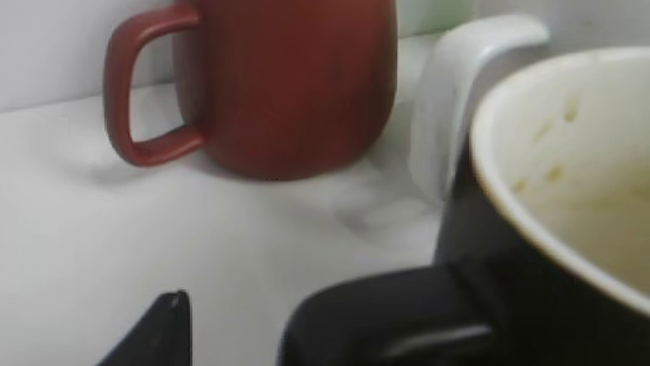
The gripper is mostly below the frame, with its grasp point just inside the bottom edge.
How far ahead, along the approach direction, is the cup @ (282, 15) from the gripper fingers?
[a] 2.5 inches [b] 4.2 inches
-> b
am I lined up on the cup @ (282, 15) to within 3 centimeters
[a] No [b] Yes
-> a
